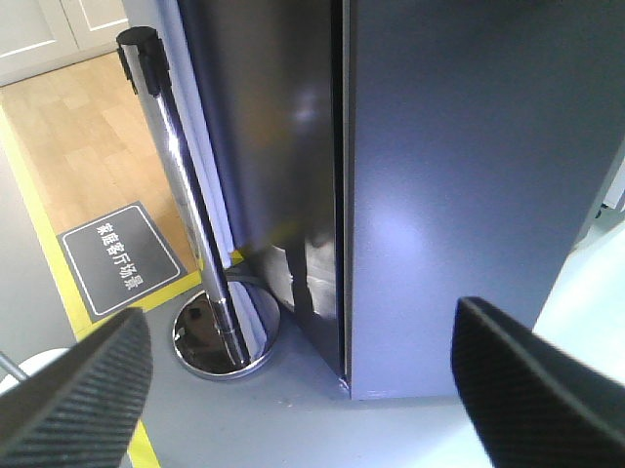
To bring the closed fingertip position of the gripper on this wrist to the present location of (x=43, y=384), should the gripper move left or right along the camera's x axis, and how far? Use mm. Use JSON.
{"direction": "left", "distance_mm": 43}

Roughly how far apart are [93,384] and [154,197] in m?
1.82

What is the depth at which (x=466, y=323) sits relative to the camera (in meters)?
0.11

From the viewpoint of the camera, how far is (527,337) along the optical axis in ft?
0.32

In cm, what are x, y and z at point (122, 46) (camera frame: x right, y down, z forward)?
(-27.9, -26.1, 76.3)

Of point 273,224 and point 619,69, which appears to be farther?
point 273,224

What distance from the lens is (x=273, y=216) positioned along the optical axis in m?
1.09

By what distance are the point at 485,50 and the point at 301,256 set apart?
0.61 m

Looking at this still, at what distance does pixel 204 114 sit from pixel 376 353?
2.256 ft

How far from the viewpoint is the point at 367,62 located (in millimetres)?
572

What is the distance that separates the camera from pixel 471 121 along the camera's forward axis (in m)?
0.62

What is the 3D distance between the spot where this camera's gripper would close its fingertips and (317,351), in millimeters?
1235

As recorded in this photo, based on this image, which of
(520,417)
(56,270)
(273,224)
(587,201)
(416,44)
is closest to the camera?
(520,417)

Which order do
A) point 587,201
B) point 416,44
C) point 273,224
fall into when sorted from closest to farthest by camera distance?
point 416,44 < point 587,201 < point 273,224

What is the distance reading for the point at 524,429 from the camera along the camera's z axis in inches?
3.48

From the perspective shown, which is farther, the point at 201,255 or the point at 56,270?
the point at 56,270

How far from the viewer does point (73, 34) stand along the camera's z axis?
264.6 cm

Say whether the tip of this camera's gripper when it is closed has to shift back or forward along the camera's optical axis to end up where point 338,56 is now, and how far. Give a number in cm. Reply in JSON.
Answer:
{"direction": "forward", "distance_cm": 48.7}

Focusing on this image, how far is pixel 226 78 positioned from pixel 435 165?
0.49 meters

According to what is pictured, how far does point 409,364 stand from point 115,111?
6.126 feet

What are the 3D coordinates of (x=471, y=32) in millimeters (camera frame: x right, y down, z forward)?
(192, -203, 548)

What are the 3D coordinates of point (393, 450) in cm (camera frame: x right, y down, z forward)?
(21.2, 54.8, 111.6)

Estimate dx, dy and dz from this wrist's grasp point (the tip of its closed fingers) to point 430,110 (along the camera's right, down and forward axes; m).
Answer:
(0.166, -0.161, 0.501)

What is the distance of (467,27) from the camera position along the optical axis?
0.55 m

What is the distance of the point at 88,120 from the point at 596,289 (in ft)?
7.04

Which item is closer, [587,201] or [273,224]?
[587,201]

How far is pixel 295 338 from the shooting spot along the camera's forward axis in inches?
52.83
